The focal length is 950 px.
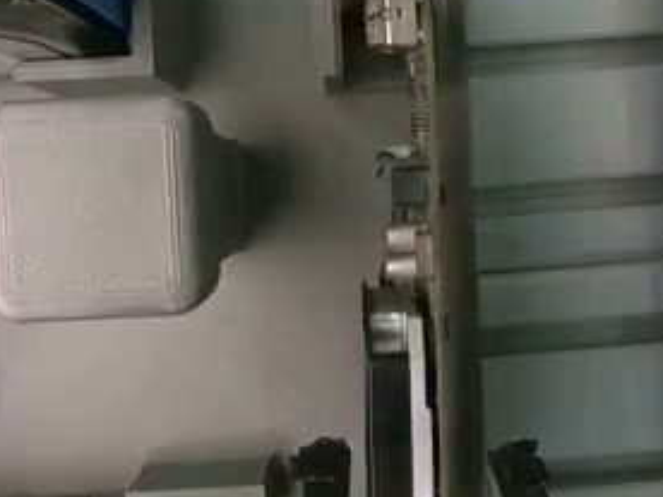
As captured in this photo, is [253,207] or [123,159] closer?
[123,159]

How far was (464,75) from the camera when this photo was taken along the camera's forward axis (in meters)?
0.26

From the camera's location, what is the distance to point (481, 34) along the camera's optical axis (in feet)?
0.86

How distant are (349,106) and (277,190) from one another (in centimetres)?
3.1

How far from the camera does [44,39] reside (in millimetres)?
197

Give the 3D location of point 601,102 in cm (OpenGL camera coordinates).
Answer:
(7.6, 4.2, -26.3)

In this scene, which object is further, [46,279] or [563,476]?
[563,476]

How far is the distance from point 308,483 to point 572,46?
0.557 feet

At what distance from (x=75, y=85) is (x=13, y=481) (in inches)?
4.41

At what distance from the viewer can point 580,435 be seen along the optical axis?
0.890 ft

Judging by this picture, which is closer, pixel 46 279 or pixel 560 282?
pixel 46 279

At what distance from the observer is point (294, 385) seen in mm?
267

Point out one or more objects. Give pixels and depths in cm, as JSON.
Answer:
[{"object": "grey moulded parts tray", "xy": [253, 373], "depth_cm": 26.7}]

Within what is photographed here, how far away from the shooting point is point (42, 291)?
0.12 metres

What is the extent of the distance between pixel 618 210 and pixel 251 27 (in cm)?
11.6

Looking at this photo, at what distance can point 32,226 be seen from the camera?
0.12 metres

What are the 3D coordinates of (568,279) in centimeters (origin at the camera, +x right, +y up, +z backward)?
(6.7, -0.9, -26.8)

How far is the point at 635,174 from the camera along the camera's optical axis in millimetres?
264
